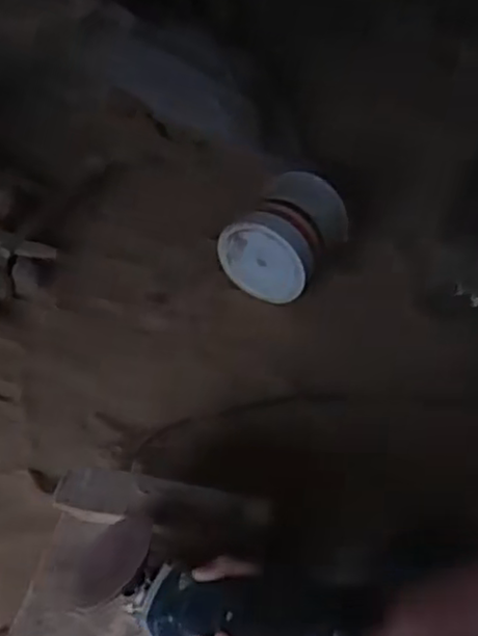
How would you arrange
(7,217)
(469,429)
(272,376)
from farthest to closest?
(7,217)
(272,376)
(469,429)

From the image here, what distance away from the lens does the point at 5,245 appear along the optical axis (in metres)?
1.306

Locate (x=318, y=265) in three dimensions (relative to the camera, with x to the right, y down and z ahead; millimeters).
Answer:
(150, -99, 1304)

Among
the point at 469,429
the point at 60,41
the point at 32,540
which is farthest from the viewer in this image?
the point at 60,41

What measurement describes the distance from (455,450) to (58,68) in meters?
1.105

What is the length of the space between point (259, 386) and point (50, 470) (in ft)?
1.181

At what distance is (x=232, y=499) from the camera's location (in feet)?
2.622

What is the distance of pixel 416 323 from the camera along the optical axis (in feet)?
3.993

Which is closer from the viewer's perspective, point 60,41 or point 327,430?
point 327,430

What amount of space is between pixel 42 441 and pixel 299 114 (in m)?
0.974

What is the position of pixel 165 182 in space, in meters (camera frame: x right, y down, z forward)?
(-0.159, -0.295, 1.502)

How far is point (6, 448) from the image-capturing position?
1.049 m

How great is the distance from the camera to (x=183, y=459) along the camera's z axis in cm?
99.9

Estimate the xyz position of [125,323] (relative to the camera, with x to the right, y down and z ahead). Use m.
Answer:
(-0.207, 0.010, 1.259)

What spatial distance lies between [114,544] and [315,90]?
4.412ft

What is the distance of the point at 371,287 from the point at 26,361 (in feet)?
2.073

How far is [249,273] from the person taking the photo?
1.274 meters

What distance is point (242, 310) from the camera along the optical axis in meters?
1.296

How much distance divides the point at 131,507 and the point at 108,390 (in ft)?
1.342

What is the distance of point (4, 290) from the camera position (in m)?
1.259

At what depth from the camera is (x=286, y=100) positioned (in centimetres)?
159.2

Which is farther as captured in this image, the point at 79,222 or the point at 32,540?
the point at 79,222
